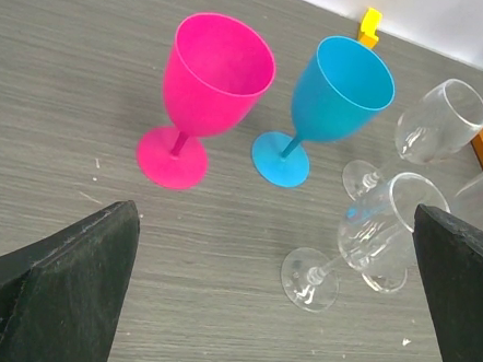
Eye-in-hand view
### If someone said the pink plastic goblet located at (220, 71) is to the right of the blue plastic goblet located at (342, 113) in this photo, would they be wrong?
yes

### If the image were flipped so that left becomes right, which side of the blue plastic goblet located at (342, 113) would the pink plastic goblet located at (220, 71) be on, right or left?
right

